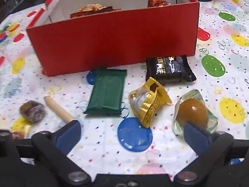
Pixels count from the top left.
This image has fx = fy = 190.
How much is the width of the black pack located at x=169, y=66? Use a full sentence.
From the image, the width of the black pack located at x=169, y=66 is estimated at 4.1 cm.
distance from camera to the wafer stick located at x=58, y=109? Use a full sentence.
The image puts the wafer stick located at x=58, y=109 at a depth of 25.4 cm.
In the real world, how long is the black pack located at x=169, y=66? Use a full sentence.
The longest measurement of the black pack located at x=169, y=66 is around 6.9 cm.
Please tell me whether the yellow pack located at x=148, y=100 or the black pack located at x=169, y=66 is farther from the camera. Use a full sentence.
As for the yellow pack located at x=148, y=100 and the black pack located at x=169, y=66, the farther away is the black pack.
